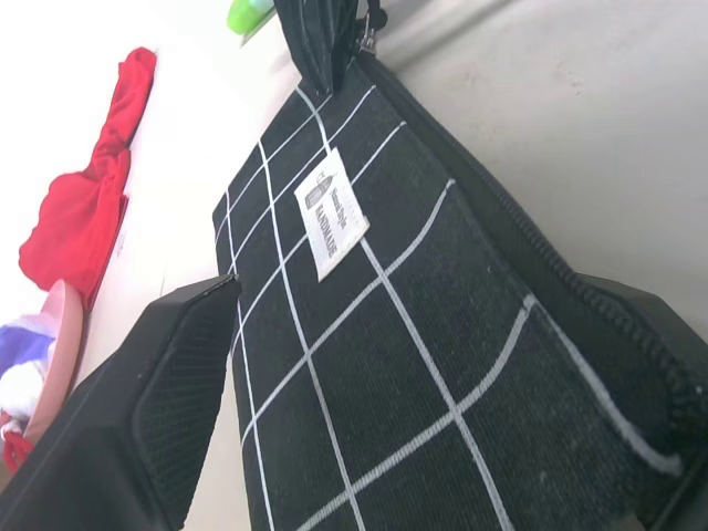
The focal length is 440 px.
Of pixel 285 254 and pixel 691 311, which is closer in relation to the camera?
pixel 691 311

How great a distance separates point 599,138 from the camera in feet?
0.357

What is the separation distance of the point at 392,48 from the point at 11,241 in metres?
0.651

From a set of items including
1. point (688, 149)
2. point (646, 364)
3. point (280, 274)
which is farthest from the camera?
point (280, 274)

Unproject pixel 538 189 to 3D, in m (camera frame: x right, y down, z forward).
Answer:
(0.048, -0.019, 0.115)

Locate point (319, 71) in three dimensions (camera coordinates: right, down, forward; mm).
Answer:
(-16, -82, 189)

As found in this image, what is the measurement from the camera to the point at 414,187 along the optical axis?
12.7 centimetres

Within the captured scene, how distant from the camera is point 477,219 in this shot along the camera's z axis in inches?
4.12

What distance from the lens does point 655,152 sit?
9.8 cm

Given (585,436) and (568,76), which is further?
(568,76)

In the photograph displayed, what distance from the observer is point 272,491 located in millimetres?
136

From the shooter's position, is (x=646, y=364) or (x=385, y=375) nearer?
(x=646, y=364)

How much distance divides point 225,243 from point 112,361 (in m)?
0.165

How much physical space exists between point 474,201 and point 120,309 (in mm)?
377

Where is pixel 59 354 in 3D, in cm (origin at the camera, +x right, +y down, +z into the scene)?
(-29.3, 9.3, 42.2)

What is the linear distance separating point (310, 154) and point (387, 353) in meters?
0.103

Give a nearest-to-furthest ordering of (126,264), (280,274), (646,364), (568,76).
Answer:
1. (646,364)
2. (568,76)
3. (280,274)
4. (126,264)

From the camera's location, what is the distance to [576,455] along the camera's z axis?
2.76 inches

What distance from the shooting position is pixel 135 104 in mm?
593

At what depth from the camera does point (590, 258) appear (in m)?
0.099

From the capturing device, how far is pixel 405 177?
0.132 metres

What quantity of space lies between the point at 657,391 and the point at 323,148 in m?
0.144

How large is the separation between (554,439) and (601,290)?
2.8 centimetres
